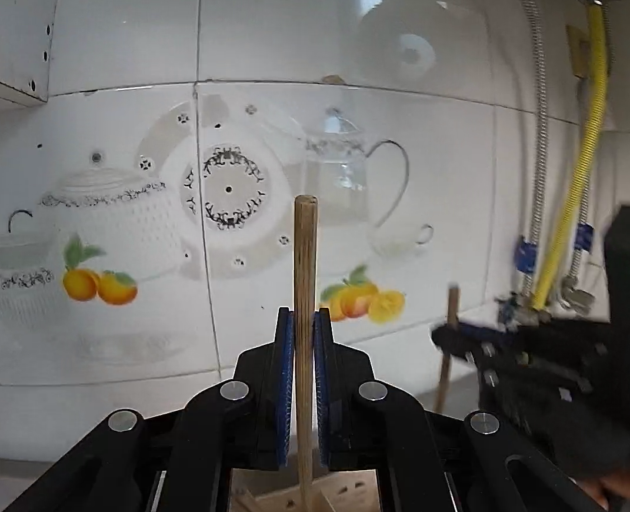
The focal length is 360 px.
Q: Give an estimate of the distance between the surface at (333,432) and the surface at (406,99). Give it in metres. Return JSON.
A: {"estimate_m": 0.323}
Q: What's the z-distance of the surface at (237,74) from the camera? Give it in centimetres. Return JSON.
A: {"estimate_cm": 25.8}
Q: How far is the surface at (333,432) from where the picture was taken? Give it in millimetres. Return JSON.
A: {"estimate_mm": 75}
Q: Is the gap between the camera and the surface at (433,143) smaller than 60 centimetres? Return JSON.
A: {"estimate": true}
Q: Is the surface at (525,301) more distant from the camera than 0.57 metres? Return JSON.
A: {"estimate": false}
